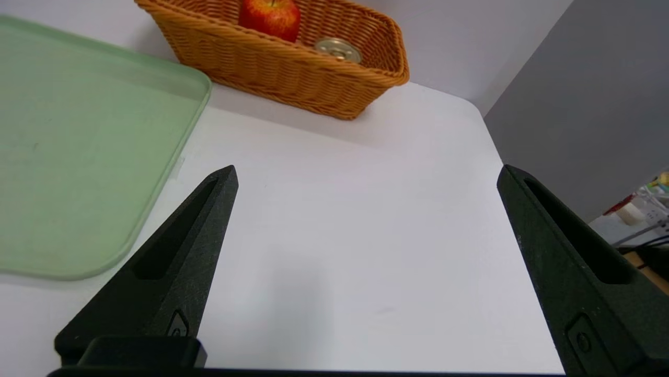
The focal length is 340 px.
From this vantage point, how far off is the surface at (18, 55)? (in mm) The surface at (18, 55) appears at a camera distance of 337 mm.
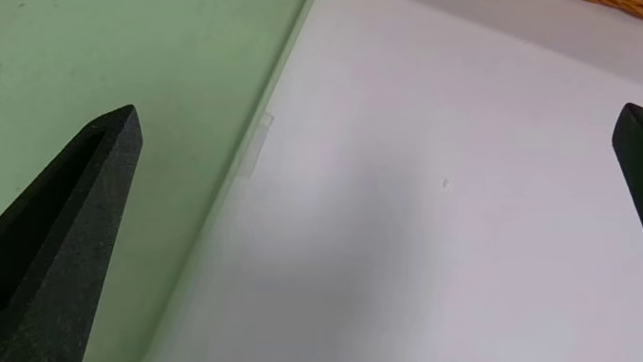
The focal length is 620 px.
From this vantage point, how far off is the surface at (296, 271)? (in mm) The surface at (296, 271) appears at a camera distance of 237 mm.
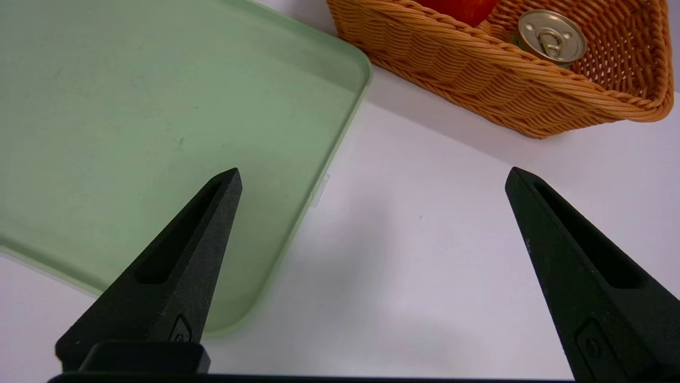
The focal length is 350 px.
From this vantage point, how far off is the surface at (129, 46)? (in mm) The surface at (129, 46) appears at a camera distance of 287 mm.
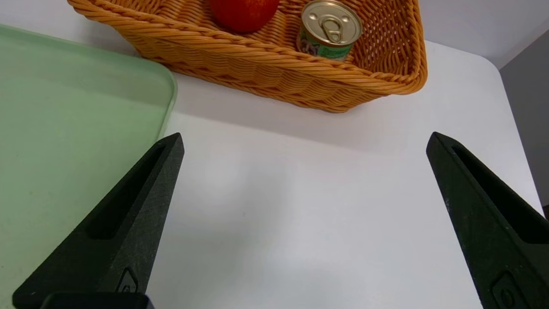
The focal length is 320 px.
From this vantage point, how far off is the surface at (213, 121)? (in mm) The surface at (213, 121) appears at a camera distance of 304 mm.
